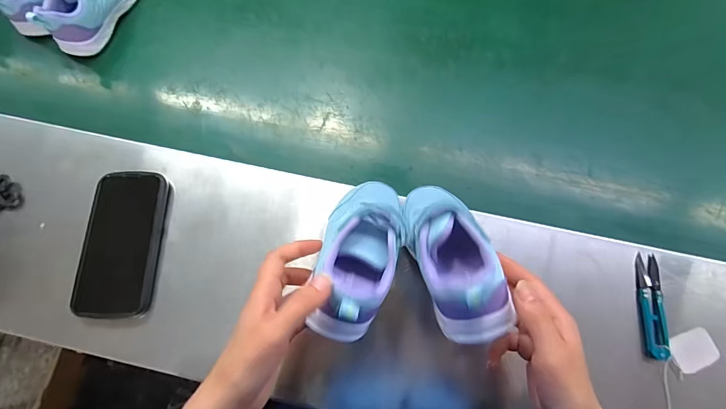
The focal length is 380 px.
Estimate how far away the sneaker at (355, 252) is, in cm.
34.8
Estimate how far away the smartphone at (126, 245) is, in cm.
42.8
